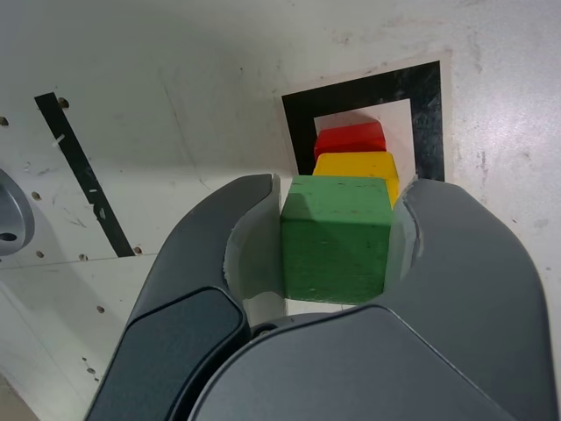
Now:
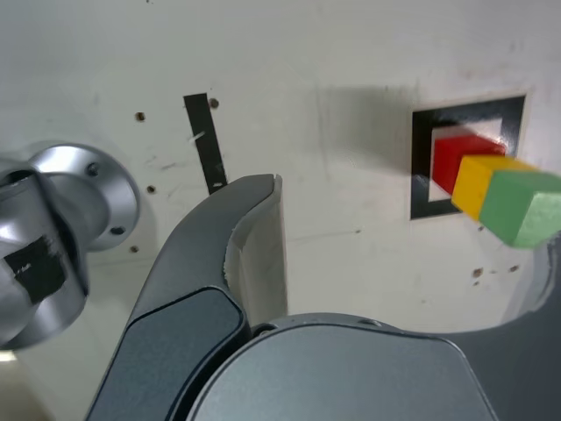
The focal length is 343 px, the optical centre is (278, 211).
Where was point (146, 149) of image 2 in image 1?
[19, 155]
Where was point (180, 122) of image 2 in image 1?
[39, 125]
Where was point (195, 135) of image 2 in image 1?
[56, 138]
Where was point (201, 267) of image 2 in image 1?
on the gripper
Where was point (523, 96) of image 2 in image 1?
[436, 62]
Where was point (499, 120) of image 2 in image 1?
[406, 100]
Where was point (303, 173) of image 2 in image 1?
[174, 177]
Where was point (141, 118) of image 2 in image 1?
[6, 123]
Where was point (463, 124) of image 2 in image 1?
[355, 108]
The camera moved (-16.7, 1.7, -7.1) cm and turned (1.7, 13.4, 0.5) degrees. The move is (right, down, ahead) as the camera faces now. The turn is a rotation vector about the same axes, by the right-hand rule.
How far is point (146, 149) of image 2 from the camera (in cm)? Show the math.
Match in image 1: (19, 155)
Lens distortion: small
Corrected for the turn = (19, 155) rotated by (-1.7, -13.4, -0.5) degrees = (-136, 156)
Disparity in x = -136 - 146 = -282 px
Pixels from centre = -136 - 278 = -414 px
Depth = (focal length * move right - pixels from centre * move ahead) / disparity = (343 * (-16.7) - (-414) * (-7.1)) / (-282) = (-5728.1 - 2939.4) / (-282) = -8667.5 / (-282) = 30.7 cm
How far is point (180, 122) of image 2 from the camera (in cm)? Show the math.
Match in image 1: (39, 125)
Lens distortion: small
Corrected for the turn = (39, 125) rotated by (-1.7, -13.4, -0.5) degrees = (-105, 120)
Disparity in x = -105 - 180 = -285 px
Pixels from centre = -105 - 278 = -383 px
Depth = (focal length * move right - pixels from centre * move ahead) / disparity = (343 * (-16.7) - (-383) * (-7.1)) / (-285) = (-5728.1 - 2719.3) / (-285) = -8447.4 / (-285) = 29.6 cm
